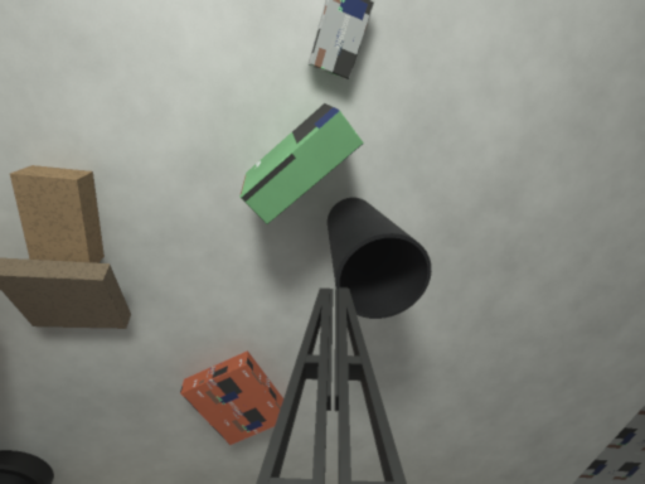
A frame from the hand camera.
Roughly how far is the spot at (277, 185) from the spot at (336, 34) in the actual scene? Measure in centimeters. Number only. 12
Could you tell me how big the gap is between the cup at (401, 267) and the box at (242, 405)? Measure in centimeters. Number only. 16
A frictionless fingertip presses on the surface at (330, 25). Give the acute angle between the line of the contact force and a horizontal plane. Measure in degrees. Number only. 90
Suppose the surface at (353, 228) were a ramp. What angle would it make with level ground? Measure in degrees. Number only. 84
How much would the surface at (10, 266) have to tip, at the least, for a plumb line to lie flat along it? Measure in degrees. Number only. 23
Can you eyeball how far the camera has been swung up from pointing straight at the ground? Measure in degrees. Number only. 27
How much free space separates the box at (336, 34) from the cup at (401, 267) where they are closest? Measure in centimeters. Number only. 10
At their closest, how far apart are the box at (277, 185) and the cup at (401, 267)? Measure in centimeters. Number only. 4
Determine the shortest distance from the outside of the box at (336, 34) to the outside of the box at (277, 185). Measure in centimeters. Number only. 2
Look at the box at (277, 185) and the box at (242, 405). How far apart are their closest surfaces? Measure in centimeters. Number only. 19
